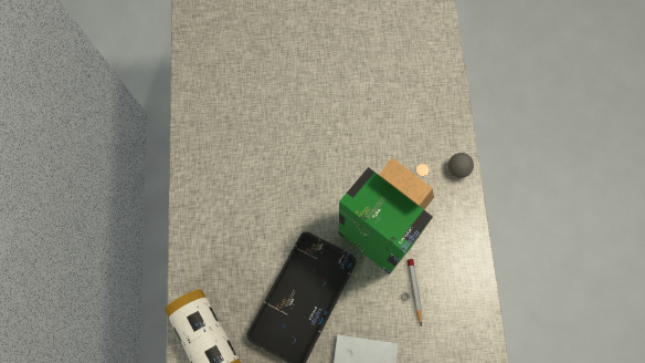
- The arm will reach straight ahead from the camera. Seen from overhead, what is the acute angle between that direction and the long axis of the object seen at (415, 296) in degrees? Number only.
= 3
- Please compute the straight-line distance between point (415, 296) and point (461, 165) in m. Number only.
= 0.227
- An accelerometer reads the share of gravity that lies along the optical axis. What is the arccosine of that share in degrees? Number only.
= 18
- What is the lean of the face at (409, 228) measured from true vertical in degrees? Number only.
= 90
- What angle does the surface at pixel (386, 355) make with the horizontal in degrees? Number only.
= 0
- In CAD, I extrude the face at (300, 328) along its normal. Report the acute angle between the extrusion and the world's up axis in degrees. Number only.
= 0
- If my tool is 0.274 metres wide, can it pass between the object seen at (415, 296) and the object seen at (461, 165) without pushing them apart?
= No.
